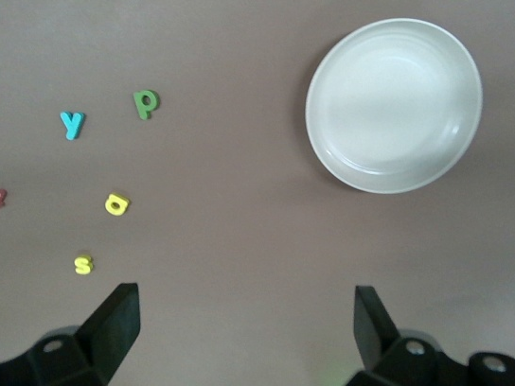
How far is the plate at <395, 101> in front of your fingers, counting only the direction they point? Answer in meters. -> Approximately 0.275 m.
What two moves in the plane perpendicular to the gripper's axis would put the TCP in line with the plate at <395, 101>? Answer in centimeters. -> The gripper should go 15.5 cm right and 9.7 cm up.
